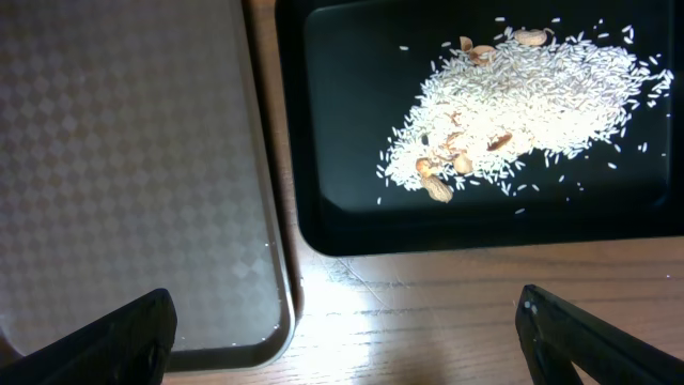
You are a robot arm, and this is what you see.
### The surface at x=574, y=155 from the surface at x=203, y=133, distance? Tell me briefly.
roughly 27.8 cm

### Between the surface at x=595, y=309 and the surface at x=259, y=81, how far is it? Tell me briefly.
Looks like 31.1 cm.

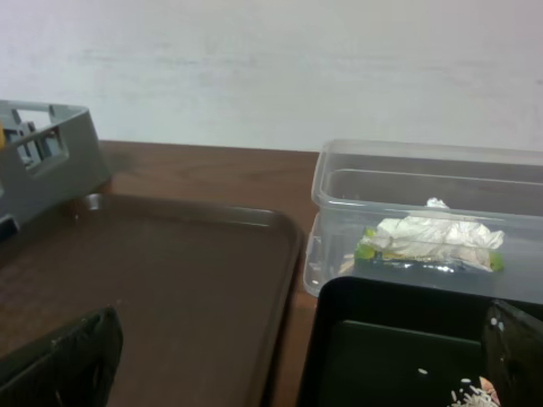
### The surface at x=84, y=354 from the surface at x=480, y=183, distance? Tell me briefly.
roughly 38.9 cm

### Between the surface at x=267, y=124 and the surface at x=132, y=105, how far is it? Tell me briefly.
Looks like 23.3 cm.

